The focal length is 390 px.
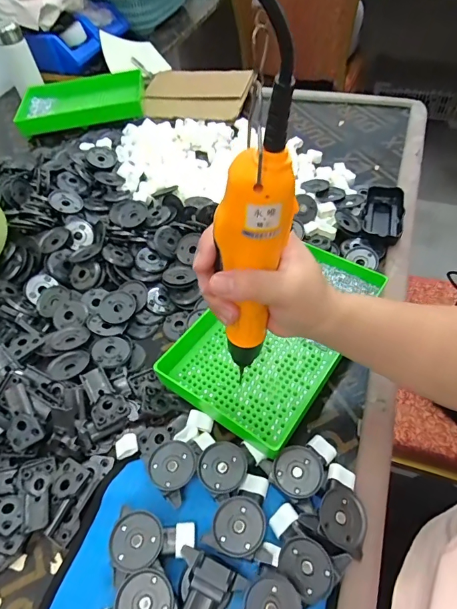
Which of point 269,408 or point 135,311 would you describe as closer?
point 269,408

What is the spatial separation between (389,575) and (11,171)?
0.73 metres

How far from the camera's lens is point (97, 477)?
36.3cm

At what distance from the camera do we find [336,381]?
1.366 ft

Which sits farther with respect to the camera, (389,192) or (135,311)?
(389,192)

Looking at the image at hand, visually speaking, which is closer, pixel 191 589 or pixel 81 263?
pixel 191 589

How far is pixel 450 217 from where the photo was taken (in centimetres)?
160.4

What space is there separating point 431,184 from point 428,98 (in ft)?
1.82

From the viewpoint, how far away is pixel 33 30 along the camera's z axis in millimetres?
872

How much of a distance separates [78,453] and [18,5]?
38.44 inches

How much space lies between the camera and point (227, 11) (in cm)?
129.1

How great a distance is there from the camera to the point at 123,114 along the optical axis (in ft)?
2.55

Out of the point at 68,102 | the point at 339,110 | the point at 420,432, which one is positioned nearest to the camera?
the point at 420,432

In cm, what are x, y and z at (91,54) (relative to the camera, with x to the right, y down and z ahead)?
(-31.7, -58.2, 93.6)

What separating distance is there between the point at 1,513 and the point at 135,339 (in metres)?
0.21

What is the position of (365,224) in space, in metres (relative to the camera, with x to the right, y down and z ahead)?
(0.191, -0.111, 0.538)

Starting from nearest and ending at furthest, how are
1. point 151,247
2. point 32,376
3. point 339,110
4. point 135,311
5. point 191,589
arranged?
point 191,589 < point 32,376 < point 135,311 < point 151,247 < point 339,110

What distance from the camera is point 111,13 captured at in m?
0.98

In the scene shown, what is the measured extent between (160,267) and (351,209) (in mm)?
279

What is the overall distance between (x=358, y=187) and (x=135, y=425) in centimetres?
46.8

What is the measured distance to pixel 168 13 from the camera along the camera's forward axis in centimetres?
117.0

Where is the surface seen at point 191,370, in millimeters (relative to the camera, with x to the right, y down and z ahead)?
(-39, 70, 415)

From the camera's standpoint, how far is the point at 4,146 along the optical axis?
0.80 metres
